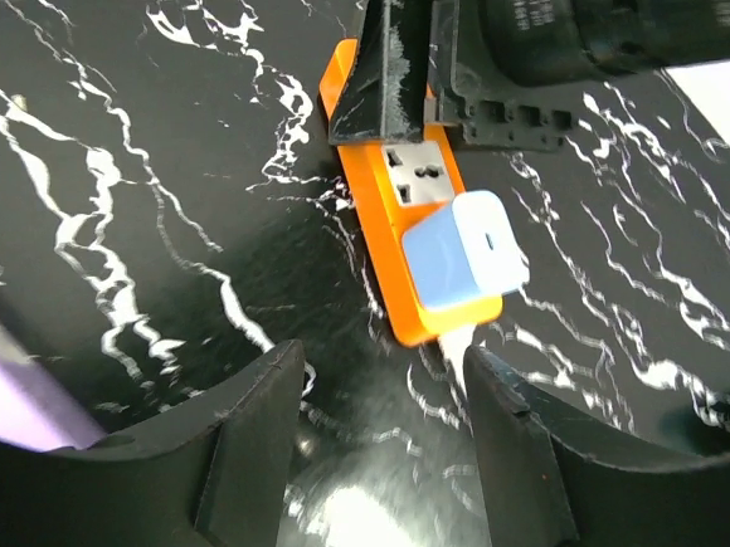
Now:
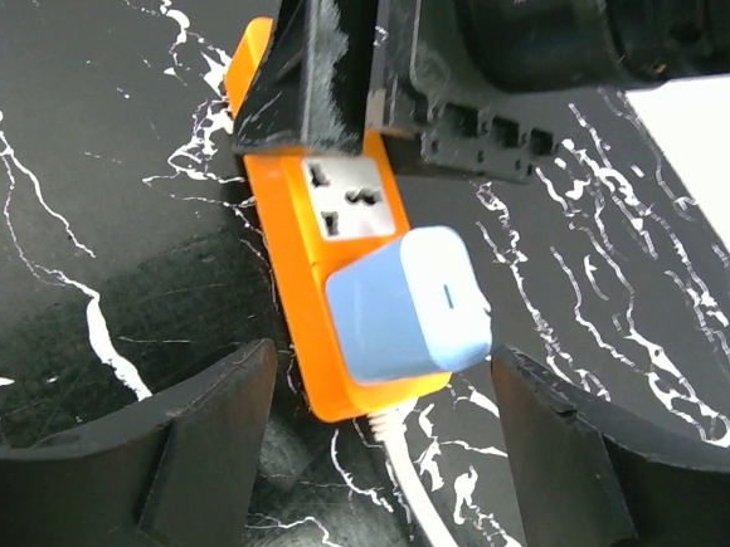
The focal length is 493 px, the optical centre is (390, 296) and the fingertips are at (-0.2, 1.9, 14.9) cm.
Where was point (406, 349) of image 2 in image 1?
[462, 285]
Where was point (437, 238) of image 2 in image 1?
[480, 200]
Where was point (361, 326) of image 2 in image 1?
[429, 269]
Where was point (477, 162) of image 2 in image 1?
[509, 141]
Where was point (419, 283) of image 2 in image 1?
[468, 235]
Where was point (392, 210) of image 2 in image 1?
[451, 179]
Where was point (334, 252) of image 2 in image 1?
[407, 215]
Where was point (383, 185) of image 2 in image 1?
[444, 161]
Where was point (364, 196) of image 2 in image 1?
[429, 171]
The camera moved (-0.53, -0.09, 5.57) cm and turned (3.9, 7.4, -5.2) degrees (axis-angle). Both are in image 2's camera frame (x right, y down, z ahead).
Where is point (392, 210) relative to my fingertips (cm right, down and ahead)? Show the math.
In image 1: (451, 179)
Lens distortion: small
Without the rotation = (451, 179) rotated by (-3.9, -7.4, 5.2) degrees = (395, 218)
Shift in y = 218 − 210 = 8 px, too small to triangulate
Depth by eye ≈ 19.8 cm
Right of the camera = (x − centre x) × depth ÷ focal length = (392 − 390) × 19.8 ÷ 493 = 0.1 cm
Down from the camera = (y − centre y) × depth ÷ focal length = (210 − 296) × 19.8 ÷ 493 = -3.5 cm
From the fingertips = (right, down, depth) − fingertips = (0.1, -3.5, 19.8) − (-0.2, 1.9, 14.9) = (0.3, -5.4, 4.9) cm
If I closed now, would that point be between the fingertips? no
